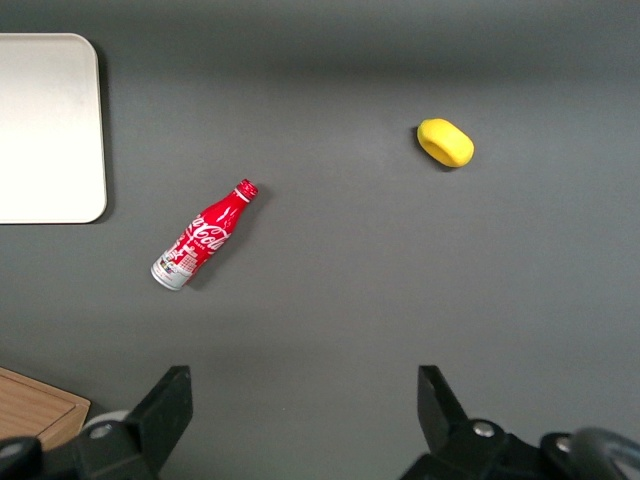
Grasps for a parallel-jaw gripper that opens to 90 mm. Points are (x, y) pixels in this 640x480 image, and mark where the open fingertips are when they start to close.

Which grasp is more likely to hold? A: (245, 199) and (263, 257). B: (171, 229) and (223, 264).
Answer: B

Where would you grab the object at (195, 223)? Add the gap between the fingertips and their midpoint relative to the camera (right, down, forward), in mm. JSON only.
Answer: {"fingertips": [[190, 216], [227, 250]], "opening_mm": 70, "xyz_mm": [-164, -10, 548]}

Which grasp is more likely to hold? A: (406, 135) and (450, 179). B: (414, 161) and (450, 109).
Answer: B

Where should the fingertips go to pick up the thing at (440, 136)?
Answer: [[427, 171], [463, 120]]

